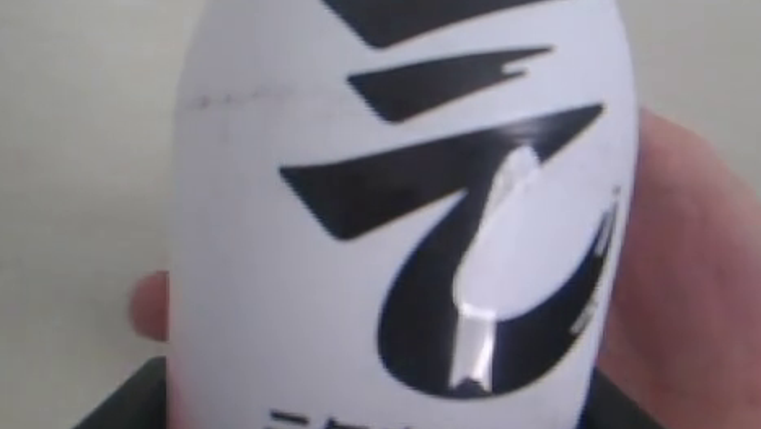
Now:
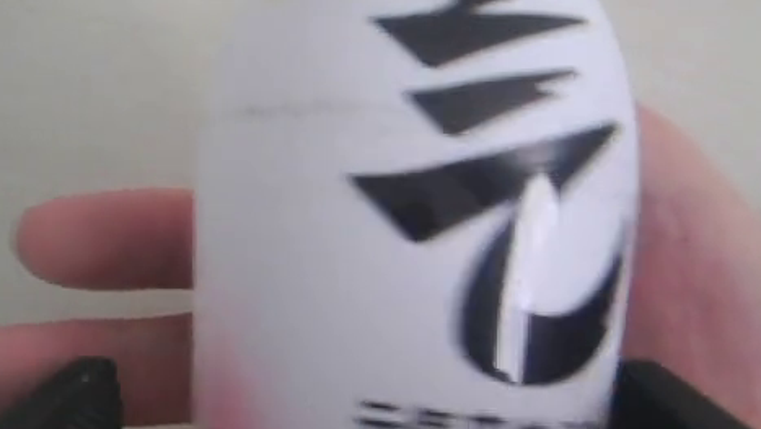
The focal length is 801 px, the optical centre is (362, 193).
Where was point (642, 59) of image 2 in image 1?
[678, 101]
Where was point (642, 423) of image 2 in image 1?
on the gripper
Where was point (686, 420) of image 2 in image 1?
on the gripper
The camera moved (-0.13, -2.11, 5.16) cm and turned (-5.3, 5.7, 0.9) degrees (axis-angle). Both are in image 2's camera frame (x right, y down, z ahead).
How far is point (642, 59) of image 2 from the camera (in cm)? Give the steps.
Match in image 1: (678, 101)
Lens distortion: small
Corrected for the turn = (678, 101) rotated by (5.3, -5.7, -0.9) degrees = (591, 25)
Disparity in x = 591 - 642 = -51 px
Pixels from centre = 591 - 362 = 229 px
Depth = (focal length * move right - pixels from centre * move ahead) / disparity = (801 * (-0.13) - 229 * 5.16) / (-51) = (-104.13 - 1181.64) / (-51) = -1285.77 / (-51) = 25.2 cm
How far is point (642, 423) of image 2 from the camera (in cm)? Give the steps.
Match in image 1: it moves with the camera, so can't triangulate
Depth ≈ 10.6 cm
